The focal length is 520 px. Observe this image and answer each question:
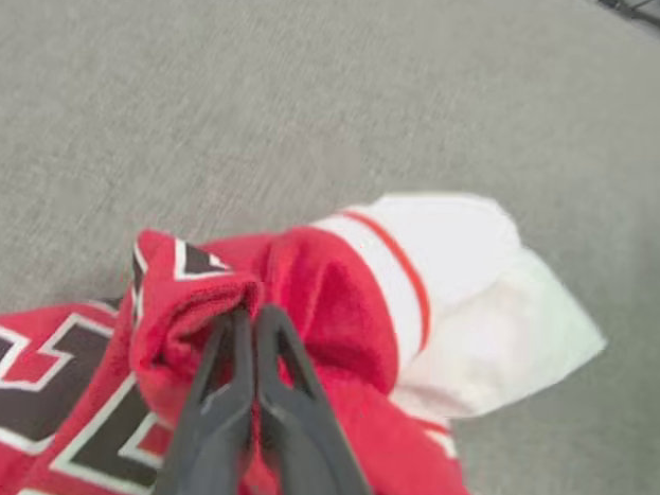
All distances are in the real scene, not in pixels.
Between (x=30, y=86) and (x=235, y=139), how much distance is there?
9.3 centimetres

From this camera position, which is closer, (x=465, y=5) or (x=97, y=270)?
(x=97, y=270)

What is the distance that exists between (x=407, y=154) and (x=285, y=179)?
66 millimetres

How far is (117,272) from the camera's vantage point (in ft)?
0.599

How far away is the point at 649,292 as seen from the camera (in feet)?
0.886

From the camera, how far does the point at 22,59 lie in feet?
0.712

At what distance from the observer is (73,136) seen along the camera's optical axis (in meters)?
0.207

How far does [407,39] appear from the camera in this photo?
0.303 metres

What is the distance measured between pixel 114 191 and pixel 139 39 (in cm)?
8.9

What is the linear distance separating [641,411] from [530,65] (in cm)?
20.1

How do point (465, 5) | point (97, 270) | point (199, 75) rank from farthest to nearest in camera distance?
point (465, 5) > point (199, 75) > point (97, 270)

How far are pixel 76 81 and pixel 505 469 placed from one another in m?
0.234

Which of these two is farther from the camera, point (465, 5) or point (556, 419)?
point (465, 5)

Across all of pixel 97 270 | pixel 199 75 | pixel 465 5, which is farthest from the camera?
pixel 465 5

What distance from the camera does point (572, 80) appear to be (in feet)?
1.099

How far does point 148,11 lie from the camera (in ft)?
0.828

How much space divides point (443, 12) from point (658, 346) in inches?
8.44

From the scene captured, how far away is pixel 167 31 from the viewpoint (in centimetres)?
25.0

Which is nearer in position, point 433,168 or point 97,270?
point 97,270

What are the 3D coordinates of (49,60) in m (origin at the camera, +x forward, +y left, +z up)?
(0.221, 0.127, 0.085)

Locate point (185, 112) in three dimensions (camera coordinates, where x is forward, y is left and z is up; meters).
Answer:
(0.230, 0.065, 0.061)

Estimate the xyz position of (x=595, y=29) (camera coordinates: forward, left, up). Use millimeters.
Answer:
(369, -175, 145)

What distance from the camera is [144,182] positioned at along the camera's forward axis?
0.205 metres
